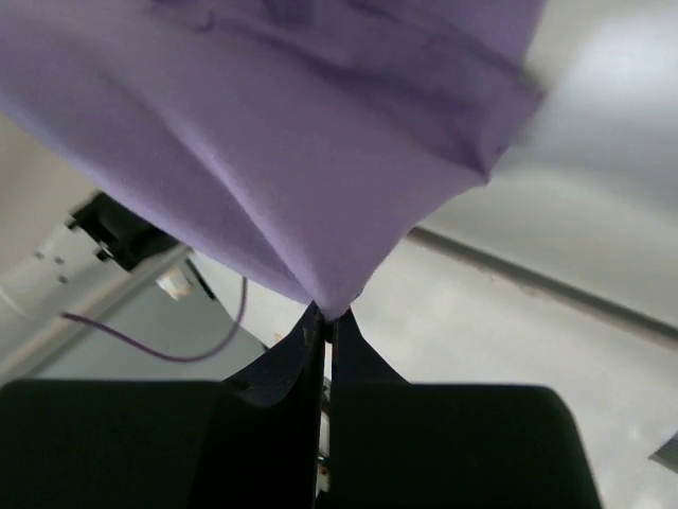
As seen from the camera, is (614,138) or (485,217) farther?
(485,217)

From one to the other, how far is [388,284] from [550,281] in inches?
6.28

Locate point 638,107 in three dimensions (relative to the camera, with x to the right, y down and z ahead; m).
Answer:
(0.116, -0.057, 0.164)

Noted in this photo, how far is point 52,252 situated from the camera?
1.342 feet

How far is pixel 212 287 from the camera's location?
1006 millimetres

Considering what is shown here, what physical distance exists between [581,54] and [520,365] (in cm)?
24.3

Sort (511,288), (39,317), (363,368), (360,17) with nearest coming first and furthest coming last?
(363,368) < (360,17) < (511,288) < (39,317)

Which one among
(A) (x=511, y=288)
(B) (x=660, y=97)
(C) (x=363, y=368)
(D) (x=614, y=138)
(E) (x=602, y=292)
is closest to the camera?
(C) (x=363, y=368)

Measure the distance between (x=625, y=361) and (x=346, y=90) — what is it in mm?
231

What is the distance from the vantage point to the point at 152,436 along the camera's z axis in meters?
0.03

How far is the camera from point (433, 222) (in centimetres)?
29.4

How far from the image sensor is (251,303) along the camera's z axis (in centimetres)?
84.1

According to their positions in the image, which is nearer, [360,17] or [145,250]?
[360,17]

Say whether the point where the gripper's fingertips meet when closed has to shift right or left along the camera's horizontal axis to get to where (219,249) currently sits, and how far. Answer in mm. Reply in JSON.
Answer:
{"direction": "left", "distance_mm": 41}

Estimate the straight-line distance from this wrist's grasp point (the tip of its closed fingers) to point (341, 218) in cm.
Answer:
3.1

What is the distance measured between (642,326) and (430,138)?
159 millimetres

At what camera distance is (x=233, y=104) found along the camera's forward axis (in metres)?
0.17

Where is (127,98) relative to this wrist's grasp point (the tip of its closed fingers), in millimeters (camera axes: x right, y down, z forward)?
(-80, -79, 11)

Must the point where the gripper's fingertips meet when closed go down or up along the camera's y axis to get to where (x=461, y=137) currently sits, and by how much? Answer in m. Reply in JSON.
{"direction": "up", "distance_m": 0.077}

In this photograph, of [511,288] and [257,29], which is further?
[511,288]

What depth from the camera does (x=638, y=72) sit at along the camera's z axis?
15.7 centimetres

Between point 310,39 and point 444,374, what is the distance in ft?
1.17

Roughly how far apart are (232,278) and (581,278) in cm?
67.6

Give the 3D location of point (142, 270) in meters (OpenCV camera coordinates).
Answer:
(-0.374, 0.035, 0.750)

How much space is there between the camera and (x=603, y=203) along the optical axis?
0.657ft

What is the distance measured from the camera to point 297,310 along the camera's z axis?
653 mm

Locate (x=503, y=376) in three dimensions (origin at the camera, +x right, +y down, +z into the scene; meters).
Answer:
(0.136, 0.110, 0.362)
